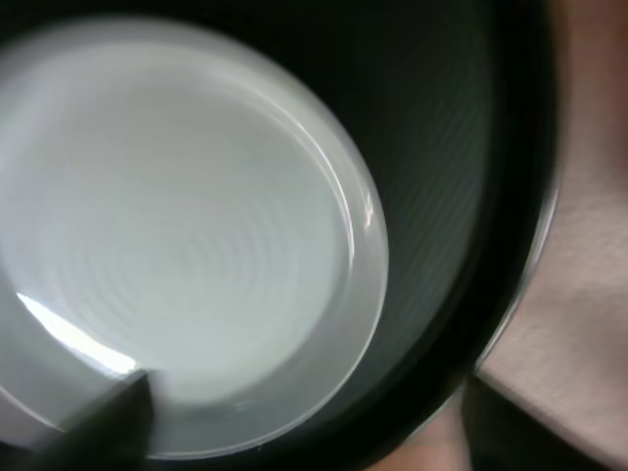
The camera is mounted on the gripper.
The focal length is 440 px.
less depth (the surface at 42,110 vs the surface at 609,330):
the surface at 42,110
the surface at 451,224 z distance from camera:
188 mm
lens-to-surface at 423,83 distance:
170 mm
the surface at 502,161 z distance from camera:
180 mm
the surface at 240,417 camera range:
215 mm
